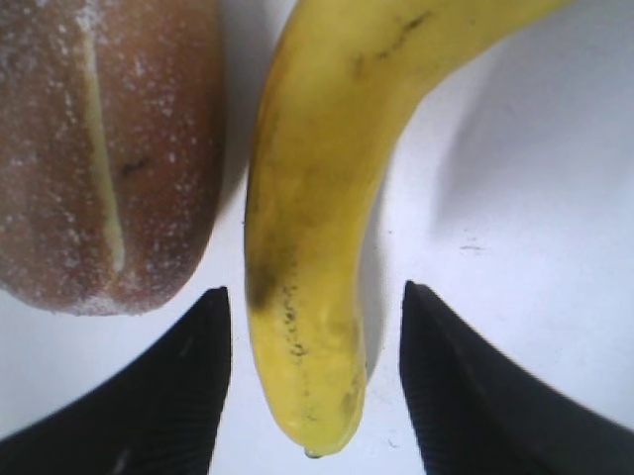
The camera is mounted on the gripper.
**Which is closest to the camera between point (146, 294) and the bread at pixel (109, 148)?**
In this photo, of point (146, 294) and the bread at pixel (109, 148), the one closer to the camera is the bread at pixel (109, 148).

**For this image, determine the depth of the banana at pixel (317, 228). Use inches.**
From the viewpoint of this photo, the banana at pixel (317, 228) is 4.6 in away.

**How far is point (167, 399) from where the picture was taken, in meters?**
The camera sees point (167, 399) at a depth of 0.074 m.

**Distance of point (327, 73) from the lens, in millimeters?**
The estimated depth of point (327, 73) from the camera is 97 mm.

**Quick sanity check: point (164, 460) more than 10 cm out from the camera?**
No.

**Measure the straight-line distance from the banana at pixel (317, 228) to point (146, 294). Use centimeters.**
The banana at pixel (317, 228) and point (146, 294) sit about 4.5 cm from each other.

